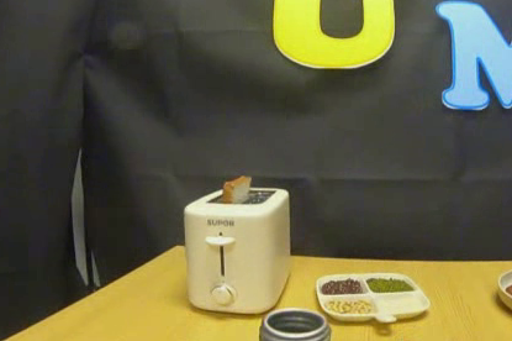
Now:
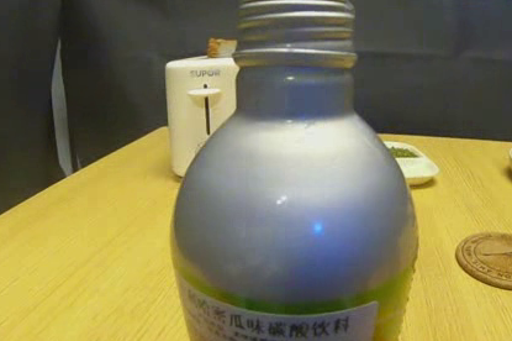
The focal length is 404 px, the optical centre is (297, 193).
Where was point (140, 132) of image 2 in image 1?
[156, 252]
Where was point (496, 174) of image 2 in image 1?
[485, 301]
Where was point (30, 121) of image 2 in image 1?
[51, 224]
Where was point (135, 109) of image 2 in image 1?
[152, 230]
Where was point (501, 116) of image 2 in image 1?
[498, 231]
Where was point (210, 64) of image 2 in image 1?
[225, 213]
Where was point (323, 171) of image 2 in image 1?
out of view
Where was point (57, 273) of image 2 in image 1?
out of view
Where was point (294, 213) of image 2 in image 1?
out of view
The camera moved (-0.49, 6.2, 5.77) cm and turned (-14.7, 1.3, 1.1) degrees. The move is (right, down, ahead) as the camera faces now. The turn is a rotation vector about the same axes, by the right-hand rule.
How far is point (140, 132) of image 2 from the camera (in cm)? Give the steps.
In image 1: (156, 252)
Lens distortion: too large to triangulate
Estimated depth ≈ 81.3 cm
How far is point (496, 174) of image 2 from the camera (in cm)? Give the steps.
In image 1: (485, 301)
Lens distortion: too large to triangulate
Estimated depth ≈ 49.2 cm
